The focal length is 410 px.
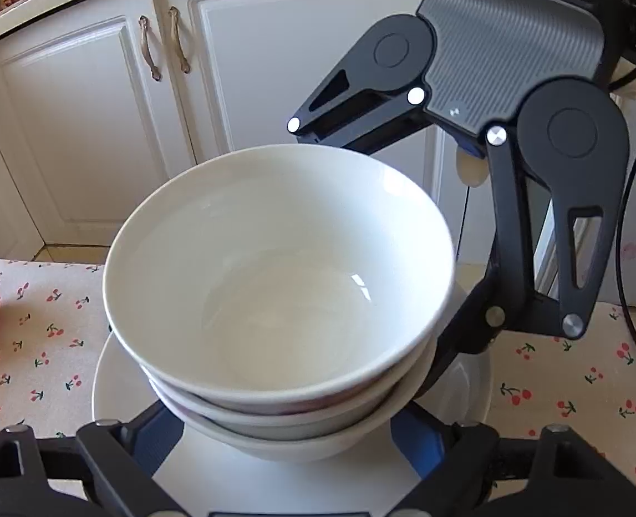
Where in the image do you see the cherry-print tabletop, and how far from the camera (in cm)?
(28, 351), 23.7 cm

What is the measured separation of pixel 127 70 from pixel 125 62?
18 mm

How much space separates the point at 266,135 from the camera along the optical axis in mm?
807

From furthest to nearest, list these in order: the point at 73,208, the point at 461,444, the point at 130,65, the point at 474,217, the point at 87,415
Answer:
the point at 73,208 > the point at 474,217 > the point at 130,65 > the point at 87,415 > the point at 461,444

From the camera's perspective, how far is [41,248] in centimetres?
111.4

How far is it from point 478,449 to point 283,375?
7.3 cm

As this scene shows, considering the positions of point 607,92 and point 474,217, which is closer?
point 607,92

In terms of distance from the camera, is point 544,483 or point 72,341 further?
point 72,341

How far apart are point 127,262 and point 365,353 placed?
8.5 centimetres

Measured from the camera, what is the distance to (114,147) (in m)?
0.86

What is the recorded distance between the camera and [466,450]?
82 mm

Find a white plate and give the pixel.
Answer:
[127,396]

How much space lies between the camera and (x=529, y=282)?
0.12 meters

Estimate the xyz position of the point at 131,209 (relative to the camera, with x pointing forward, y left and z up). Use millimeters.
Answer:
(986, 478, 134)

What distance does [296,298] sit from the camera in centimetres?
15.7

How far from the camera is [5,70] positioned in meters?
0.73

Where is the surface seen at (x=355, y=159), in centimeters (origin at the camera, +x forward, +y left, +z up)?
(15.0, -1.4, 3.7)

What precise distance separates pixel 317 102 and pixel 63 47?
2.769 ft

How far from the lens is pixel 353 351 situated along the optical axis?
14.1cm
